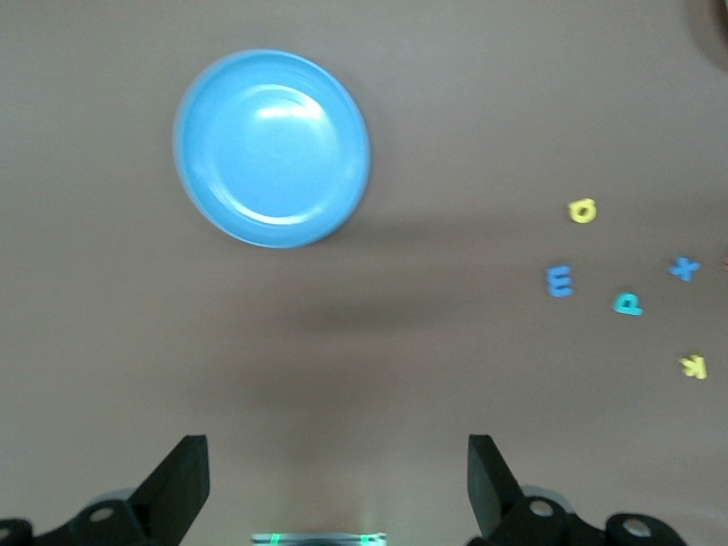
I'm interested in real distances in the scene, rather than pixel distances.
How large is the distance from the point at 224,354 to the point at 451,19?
45.5 centimetres

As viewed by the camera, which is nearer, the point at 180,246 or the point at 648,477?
the point at 180,246

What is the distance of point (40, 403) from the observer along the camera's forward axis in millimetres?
575

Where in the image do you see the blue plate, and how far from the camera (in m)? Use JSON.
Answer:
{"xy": [273, 149], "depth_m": 0.470}

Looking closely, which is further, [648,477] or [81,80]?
[648,477]

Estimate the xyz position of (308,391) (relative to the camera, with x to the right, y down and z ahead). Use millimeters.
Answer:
(-76, 147, 569)

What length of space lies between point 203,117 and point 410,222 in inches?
9.70

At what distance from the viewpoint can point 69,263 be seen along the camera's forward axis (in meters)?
0.516

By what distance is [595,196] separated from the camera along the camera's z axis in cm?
49.1

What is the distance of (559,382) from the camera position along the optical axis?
56.5 cm

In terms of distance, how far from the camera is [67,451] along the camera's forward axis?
59.9 cm

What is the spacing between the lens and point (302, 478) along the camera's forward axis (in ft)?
2.009

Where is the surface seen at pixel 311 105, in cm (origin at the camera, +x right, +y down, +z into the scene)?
(-5.9, -17.9, 45.6)

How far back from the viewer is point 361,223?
1.642ft

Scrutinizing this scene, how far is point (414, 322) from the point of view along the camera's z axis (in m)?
0.538

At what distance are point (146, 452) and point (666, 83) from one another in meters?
0.769

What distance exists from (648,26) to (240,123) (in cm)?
42.6

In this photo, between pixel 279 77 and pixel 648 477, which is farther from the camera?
pixel 648 477
